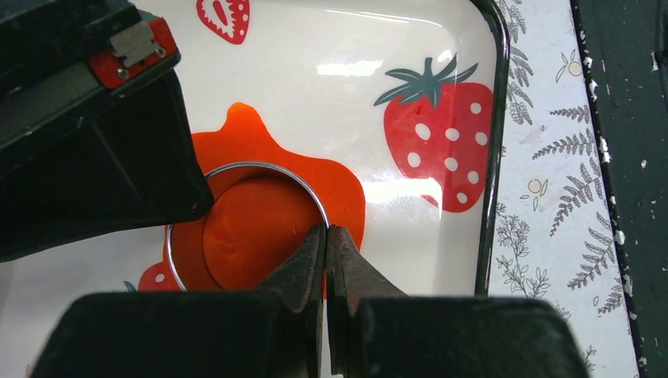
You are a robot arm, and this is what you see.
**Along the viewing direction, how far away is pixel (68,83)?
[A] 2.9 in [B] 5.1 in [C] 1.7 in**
[A] 2.9 in

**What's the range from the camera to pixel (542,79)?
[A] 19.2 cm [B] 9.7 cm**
[A] 19.2 cm

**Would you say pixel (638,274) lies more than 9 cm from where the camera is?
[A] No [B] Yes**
[B] Yes

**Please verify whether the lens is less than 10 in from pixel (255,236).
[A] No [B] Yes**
[B] Yes

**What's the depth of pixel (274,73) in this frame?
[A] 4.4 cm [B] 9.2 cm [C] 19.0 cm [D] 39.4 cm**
[C] 19.0 cm

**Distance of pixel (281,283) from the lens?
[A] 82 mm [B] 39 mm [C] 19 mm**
[A] 82 mm

